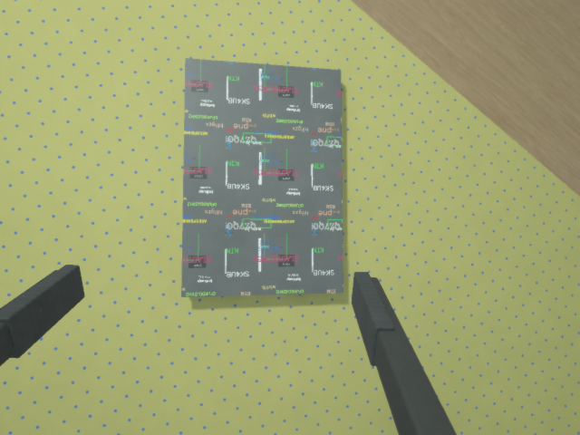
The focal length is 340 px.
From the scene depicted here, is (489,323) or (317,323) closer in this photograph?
(317,323)

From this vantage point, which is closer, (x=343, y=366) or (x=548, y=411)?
(x=343, y=366)

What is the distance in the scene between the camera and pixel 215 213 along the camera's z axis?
303 mm

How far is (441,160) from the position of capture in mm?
358

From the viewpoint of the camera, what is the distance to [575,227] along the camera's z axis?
1.243ft

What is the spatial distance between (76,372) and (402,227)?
0.327m

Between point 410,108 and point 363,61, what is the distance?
6.8 cm

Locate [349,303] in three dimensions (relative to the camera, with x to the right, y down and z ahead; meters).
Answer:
(0.058, 0.084, 0.334)

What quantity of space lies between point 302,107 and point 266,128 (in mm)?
40

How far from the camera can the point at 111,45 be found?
313mm

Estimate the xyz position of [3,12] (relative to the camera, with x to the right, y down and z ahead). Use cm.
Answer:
(-25.3, -18.1, 30.1)

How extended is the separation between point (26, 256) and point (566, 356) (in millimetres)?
542

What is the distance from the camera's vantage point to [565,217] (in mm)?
377

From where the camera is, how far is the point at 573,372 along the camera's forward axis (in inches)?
14.50

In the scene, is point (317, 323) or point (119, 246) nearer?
point (119, 246)

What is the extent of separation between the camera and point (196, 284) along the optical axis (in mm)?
297

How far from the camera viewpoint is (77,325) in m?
0.296

